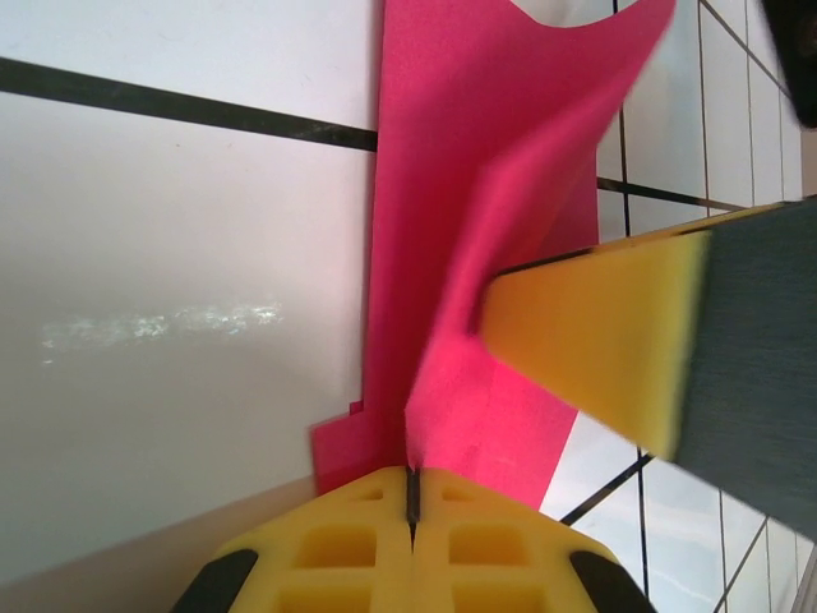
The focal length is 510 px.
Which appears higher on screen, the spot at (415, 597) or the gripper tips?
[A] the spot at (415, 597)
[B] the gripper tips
[B] the gripper tips
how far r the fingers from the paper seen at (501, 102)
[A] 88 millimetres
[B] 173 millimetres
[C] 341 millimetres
[A] 88 millimetres
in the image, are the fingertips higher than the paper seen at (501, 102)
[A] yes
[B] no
[B] no
